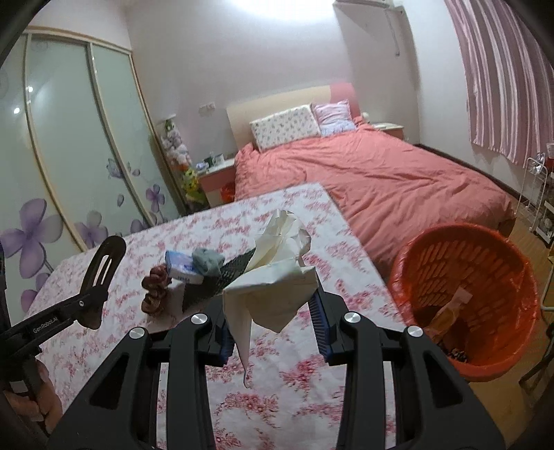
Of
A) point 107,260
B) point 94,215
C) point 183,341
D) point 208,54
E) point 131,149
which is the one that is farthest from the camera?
point 208,54

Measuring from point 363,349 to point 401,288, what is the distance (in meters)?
0.218

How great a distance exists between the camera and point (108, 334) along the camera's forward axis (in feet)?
0.817

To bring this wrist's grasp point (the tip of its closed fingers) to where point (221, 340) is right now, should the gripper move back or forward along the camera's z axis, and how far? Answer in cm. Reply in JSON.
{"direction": "back", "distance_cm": 5.6}

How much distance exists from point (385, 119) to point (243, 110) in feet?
5.876

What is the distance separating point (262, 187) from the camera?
1.279 m

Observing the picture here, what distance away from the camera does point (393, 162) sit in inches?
45.49

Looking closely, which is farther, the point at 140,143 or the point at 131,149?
the point at 140,143

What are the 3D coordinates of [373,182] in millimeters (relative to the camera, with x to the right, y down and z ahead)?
(495, -221, 1001)

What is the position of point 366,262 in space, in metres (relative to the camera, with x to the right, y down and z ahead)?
(0.125, 0.052, 0.277)

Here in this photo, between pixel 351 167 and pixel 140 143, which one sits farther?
pixel 140 143

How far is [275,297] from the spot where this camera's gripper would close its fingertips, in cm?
3.5

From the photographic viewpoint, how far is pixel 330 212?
40.2cm

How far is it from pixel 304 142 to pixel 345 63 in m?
1.228

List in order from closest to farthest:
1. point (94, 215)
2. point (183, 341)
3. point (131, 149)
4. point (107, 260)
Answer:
point (183, 341) → point (107, 260) → point (94, 215) → point (131, 149)

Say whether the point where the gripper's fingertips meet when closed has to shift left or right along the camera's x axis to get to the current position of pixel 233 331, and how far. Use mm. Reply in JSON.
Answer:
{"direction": "left", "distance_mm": 19}

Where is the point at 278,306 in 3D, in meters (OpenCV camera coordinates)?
(0.001, 0.039, 0.098)

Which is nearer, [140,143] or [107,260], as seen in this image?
[107,260]

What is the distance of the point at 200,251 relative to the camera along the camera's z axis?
1.002ft

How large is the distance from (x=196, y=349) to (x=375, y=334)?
0.211 feet

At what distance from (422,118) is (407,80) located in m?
0.584

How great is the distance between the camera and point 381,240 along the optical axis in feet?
2.133

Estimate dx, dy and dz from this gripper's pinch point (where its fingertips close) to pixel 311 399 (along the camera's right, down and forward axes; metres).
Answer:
(0.032, 0.126, 0.020)

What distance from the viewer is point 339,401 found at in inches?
5.54

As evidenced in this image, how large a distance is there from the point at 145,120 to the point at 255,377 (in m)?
2.520

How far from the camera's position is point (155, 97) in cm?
178.9

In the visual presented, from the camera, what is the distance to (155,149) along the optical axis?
1.986 meters
